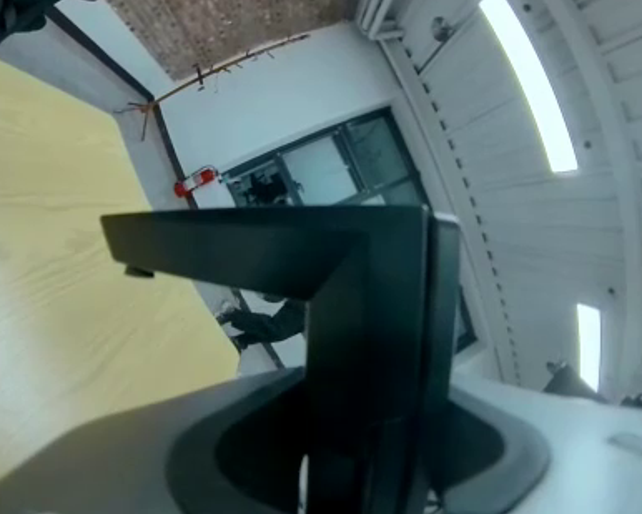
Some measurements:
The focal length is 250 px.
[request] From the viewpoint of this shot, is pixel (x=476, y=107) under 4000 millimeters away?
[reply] yes
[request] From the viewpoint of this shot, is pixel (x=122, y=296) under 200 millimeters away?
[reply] no
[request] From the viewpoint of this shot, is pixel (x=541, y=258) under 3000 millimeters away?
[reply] yes
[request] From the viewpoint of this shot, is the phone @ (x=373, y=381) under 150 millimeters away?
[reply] yes
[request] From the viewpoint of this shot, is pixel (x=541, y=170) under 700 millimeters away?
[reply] no
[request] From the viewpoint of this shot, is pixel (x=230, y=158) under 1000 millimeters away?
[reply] no
